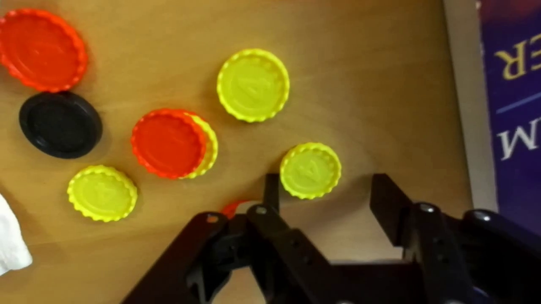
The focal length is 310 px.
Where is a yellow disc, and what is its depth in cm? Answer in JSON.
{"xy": [310, 171], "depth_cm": 16.0}
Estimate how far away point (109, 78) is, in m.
0.14
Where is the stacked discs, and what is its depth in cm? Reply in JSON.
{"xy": [169, 144], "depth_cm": 13.7}
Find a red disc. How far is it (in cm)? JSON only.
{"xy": [42, 50], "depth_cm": 12.3}
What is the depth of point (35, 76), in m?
0.13
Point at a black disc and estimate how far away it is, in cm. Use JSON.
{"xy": [61, 124], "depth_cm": 13.7}
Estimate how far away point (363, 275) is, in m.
0.09
